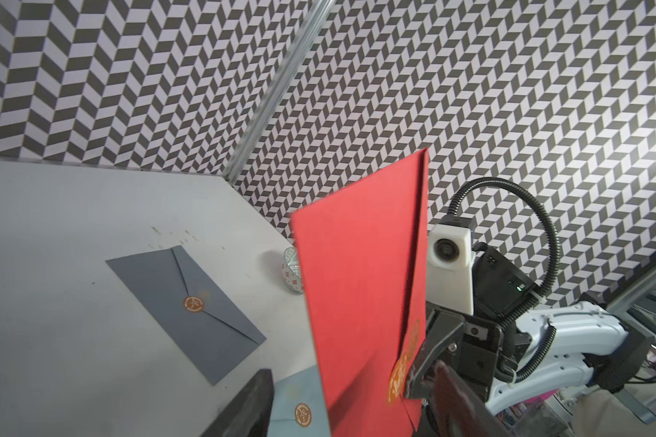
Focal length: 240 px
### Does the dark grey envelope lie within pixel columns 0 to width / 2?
Yes.

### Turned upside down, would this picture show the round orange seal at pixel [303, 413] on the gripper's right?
Yes.

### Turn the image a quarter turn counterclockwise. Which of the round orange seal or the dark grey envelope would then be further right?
The round orange seal.

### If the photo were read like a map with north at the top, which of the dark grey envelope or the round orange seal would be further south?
The round orange seal.

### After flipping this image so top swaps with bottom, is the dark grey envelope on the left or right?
Left.

